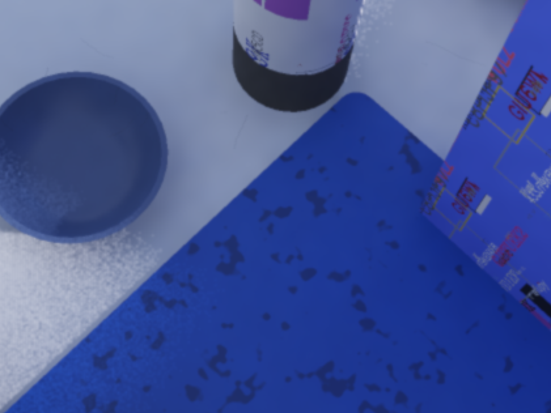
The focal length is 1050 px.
Q: What's the range from the camera to the bowl at (73, 157)?
A: 20.1 in
Q: Estimate the camera's range to the point at (452, 157).
A: 17.5 in
Q: What's the depth to the point at (432, 235)?
A: 20.0 in
